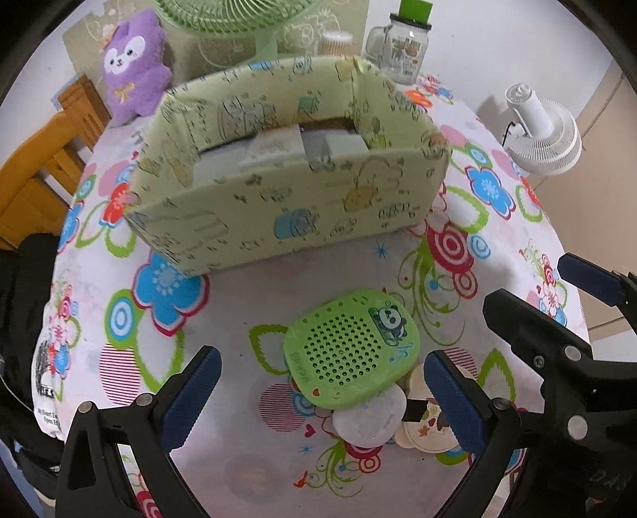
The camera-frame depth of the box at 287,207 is 13.2cm.
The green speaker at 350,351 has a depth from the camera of 15.6cm.
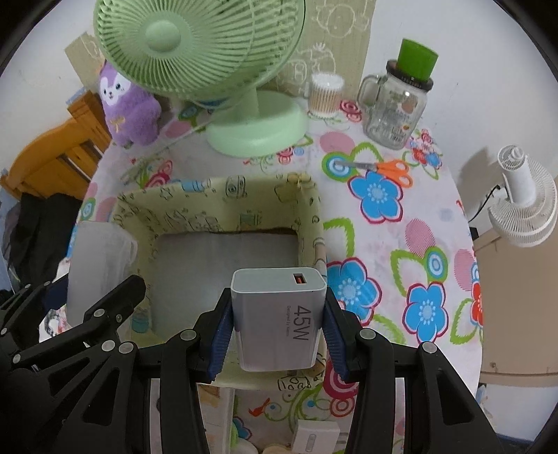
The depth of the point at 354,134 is 31.5cm.
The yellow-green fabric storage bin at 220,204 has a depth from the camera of 18.7cm.
